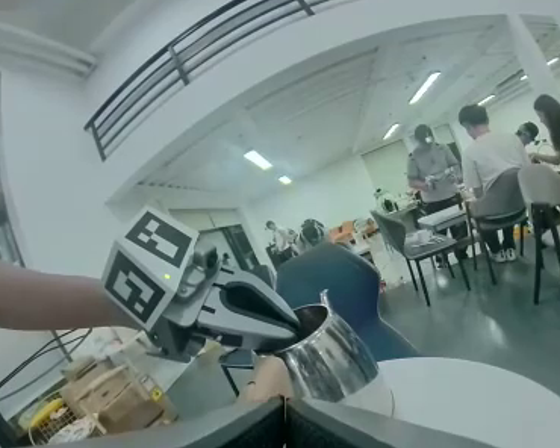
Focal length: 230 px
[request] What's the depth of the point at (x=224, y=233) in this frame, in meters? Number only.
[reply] 5.391
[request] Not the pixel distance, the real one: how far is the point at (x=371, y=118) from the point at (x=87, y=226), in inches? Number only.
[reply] 220.6
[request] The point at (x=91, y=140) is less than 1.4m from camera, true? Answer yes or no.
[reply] no
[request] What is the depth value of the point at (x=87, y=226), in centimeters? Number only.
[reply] 236.3
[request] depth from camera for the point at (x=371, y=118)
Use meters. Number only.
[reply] 4.974
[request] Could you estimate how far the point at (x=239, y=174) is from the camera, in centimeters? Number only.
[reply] 519.9
